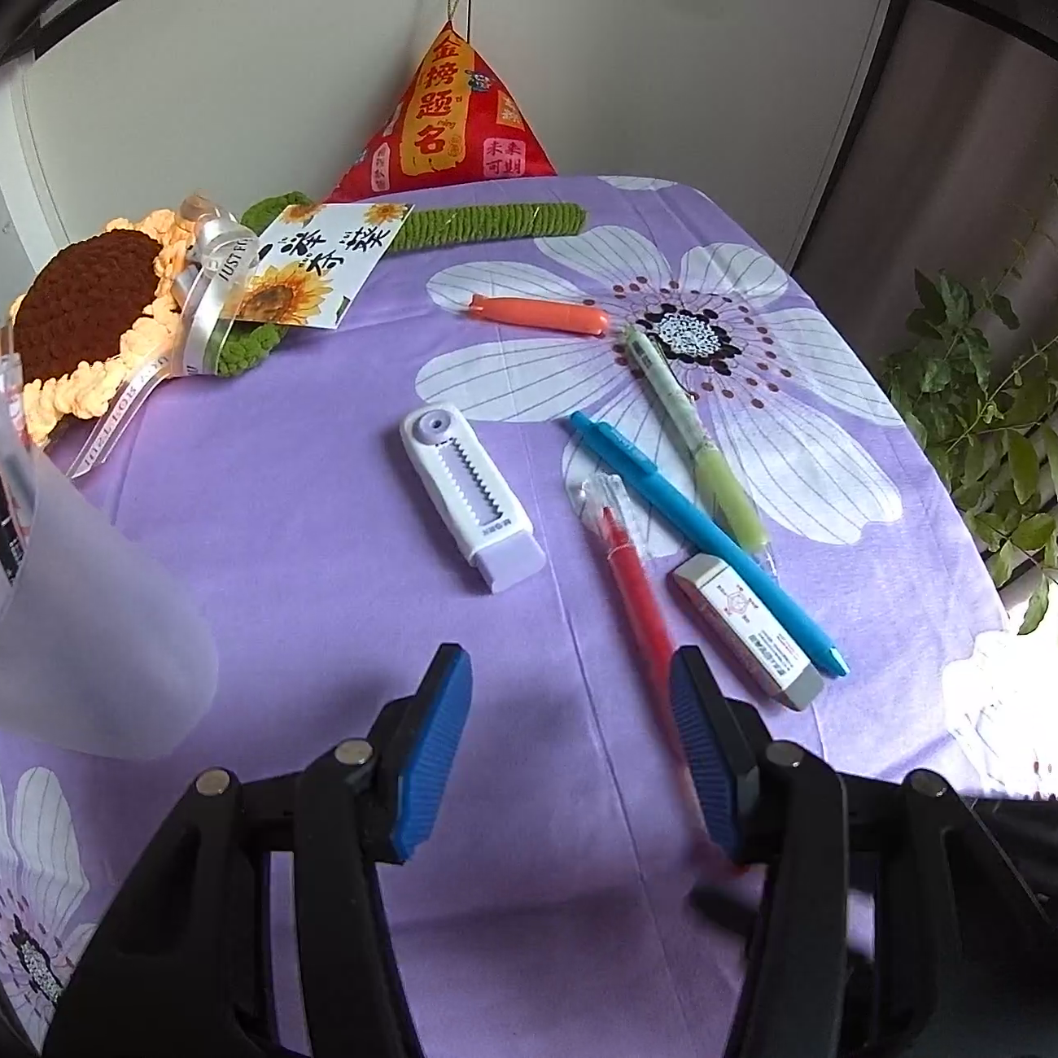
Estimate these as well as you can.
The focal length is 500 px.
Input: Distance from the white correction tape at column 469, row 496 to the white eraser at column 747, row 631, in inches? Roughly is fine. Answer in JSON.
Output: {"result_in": 4}
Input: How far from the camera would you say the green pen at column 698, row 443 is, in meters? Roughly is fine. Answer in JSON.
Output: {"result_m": 0.19}
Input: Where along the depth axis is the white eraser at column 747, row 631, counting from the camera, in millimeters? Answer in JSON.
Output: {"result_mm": 154}
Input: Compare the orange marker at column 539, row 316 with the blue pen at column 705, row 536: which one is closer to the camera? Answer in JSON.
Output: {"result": "blue pen"}
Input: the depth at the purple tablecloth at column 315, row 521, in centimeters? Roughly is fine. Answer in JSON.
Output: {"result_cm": 17}
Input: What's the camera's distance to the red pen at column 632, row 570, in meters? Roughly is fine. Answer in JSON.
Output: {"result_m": 0.17}
